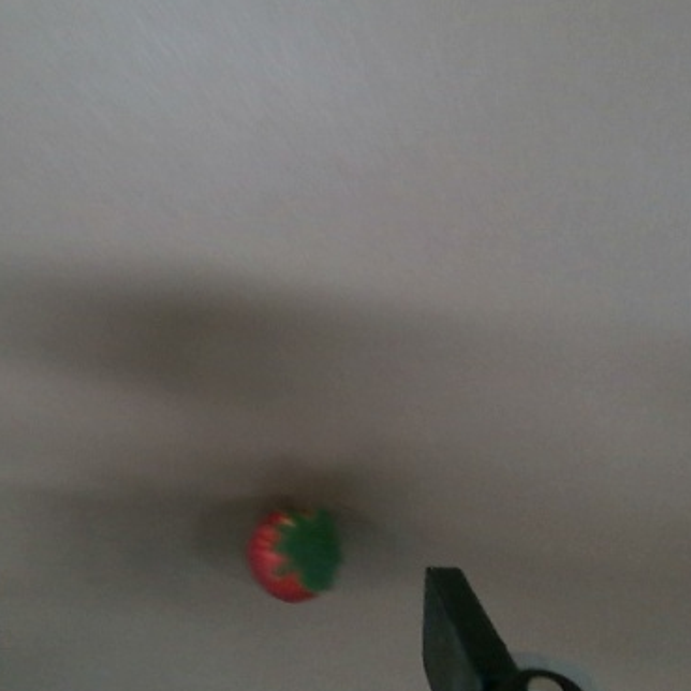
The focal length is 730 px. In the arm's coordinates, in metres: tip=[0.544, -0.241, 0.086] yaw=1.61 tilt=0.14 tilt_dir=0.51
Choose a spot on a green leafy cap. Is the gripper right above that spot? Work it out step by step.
Green leafy cap: at (293, 553)
Where the gripper would land: (210, 433)
Error right in the image ≈ 0.027 m
Error up in the image ≈ -0.033 m
Image right, in the arm's axes = (cos(yaw), sin(yaw)) = (cos(1.61), sin(1.61)) = (-0.039, 0.999)
Image up, in the arm's axes = (-sin(yaw), cos(yaw)) = (-0.999, -0.039)
Move = error right × image right + error up × image up = 0.027 × (-0.039, 0.999) + (-0.033) × (-0.999, -0.039) = (0.032, 0.028) m
Target = tip + move = (0.544, -0.241) + (0.032, 0.028) = (0.576, -0.213) m
Length of the move = √(0.032² + 0.028²) = 0.043 m
Lined up (within 0.02 m)? 0.043 ≥ 0.02, so no
